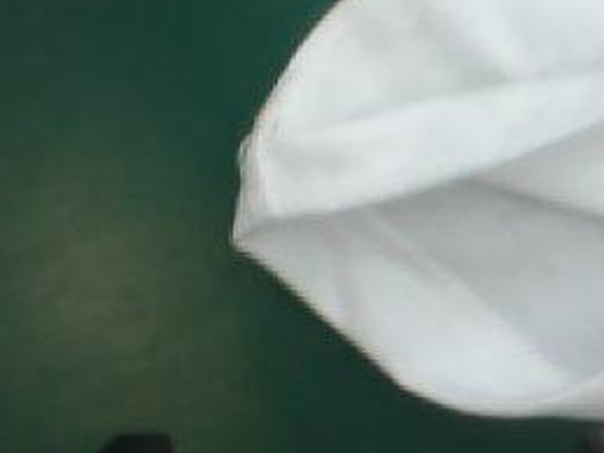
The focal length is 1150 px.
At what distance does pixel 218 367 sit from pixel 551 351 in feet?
0.200

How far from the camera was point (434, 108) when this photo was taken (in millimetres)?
193

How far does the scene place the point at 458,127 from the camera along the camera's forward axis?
0.193 meters

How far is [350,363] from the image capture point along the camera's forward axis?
0.689 feet

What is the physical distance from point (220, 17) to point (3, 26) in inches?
1.55

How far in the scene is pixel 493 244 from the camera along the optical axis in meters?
0.201

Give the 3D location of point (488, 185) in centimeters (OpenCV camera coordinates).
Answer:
(3.2, -0.7, 19.9)

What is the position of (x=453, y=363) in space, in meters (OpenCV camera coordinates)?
(0.027, 0.024, 0.205)

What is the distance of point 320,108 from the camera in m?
0.198

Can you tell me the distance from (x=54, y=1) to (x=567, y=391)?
114 mm

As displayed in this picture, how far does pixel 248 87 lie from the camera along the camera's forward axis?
0.666ft

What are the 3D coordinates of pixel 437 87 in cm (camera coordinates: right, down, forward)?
(2.3, -2.4, 19.3)

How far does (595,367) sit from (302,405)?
54 mm

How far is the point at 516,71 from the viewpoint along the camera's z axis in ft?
0.625

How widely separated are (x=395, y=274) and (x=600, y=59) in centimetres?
5.2

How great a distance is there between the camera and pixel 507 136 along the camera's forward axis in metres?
0.192

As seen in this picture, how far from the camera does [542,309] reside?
0.662 feet

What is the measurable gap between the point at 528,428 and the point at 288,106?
72 millimetres
